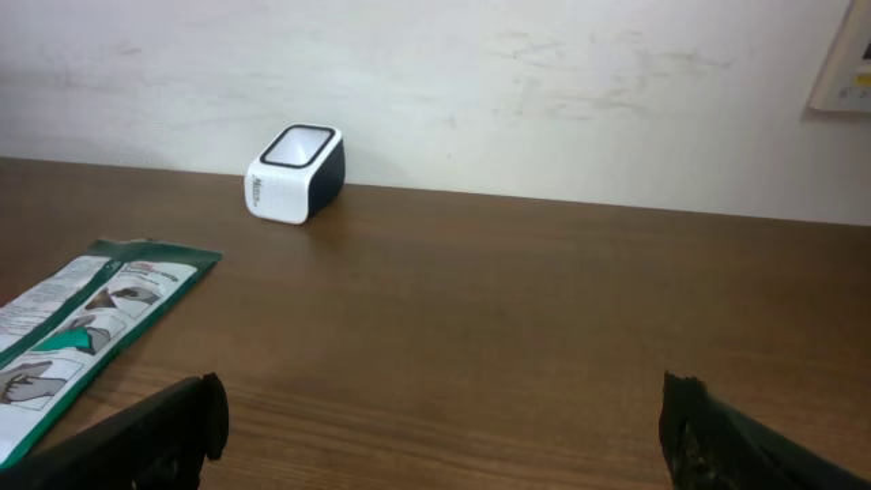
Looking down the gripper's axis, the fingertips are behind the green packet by 9 in.
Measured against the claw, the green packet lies left.
